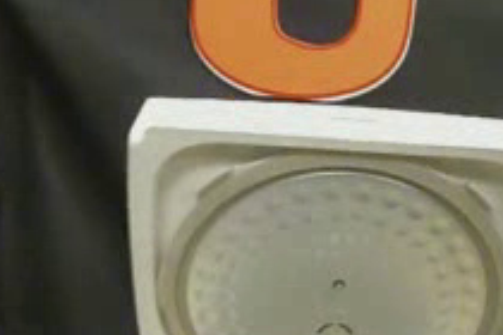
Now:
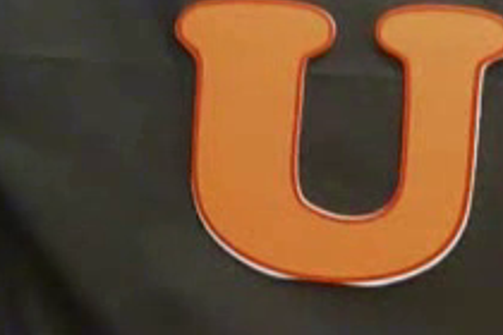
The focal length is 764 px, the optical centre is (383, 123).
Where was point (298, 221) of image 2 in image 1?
[274, 47]
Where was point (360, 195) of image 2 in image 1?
[324, 27]
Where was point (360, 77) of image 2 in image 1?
out of view
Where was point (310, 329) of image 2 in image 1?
hidden
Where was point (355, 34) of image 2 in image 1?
out of view
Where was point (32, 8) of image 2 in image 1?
out of view
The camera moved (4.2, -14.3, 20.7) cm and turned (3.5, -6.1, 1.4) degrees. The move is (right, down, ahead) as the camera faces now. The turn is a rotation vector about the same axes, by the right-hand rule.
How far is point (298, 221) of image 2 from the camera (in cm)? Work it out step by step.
Match in image 1: (274, 47)
Lens distortion: too large to triangulate
Depth ≈ 69.0 cm
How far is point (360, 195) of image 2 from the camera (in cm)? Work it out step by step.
Match in image 1: (324, 27)
Lens distortion: too large to triangulate
Depth ≈ 68.3 cm
